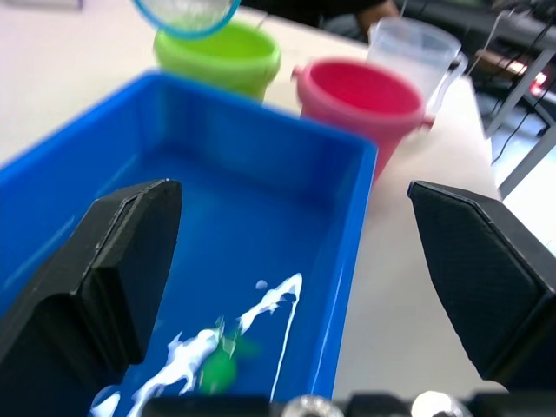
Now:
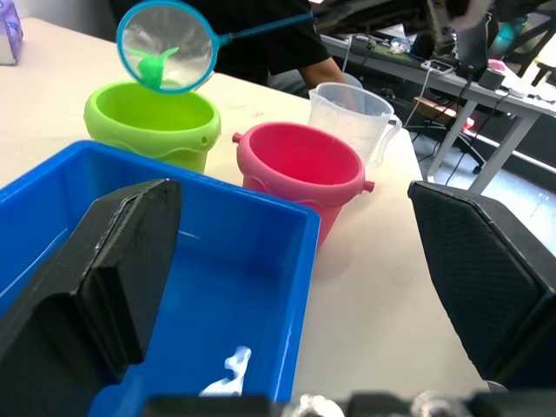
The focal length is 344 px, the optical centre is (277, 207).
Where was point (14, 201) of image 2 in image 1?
[98, 120]
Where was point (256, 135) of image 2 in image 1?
[316, 68]
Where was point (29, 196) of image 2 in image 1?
[110, 117]
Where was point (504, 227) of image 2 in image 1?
on the gripper
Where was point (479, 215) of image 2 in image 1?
on the gripper
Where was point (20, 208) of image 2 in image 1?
[103, 127]
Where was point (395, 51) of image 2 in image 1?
out of view
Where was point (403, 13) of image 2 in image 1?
out of view
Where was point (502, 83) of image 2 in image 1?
out of view
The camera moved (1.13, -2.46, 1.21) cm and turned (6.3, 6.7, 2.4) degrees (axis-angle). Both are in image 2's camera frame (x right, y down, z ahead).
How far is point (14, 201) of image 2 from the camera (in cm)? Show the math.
Match in image 1: (98, 120)
Lens distortion: small
Corrected for the turn = (98, 120) rotated by (-6.3, -6.7, -2.4) degrees = (45, 163)
Disparity in y = 163 - 201 = -38 px
Pixels from centre = 163 - 207 = -44 px
Depth = (focal length * move down - pixels from centre * move ahead) / disparity = (344 * (-2.46) - (-44) * 1.21) / (-38) = (-846.24 - (-53.24)) / (-38) = -793 / (-38) = 20.9 cm
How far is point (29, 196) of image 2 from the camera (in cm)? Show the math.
Match in image 1: (110, 117)
Lens distortion: small
Corrected for the turn = (110, 117) rotated by (-6.3, -6.7, -2.4) degrees = (58, 160)
Disparity in y = 160 - 196 = -36 px
Pixels from centre = 160 - 207 = -47 px
Depth = (focal length * move down - pixels from centre * move ahead) / disparity = (344 * (-2.46) - (-47) * 1.21) / (-36) = (-846.24 - (-56.87)) / (-36) = -789.37 / (-36) = 21.9 cm
